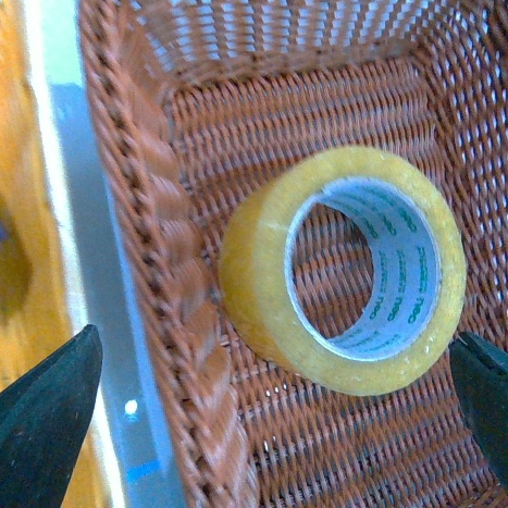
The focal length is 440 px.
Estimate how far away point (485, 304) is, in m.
0.269
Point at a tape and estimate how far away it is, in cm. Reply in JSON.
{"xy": [261, 275], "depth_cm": 17.8}
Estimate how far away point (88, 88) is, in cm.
16.4
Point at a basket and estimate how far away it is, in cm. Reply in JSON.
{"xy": [156, 149], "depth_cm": 19.5}
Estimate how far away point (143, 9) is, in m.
0.185
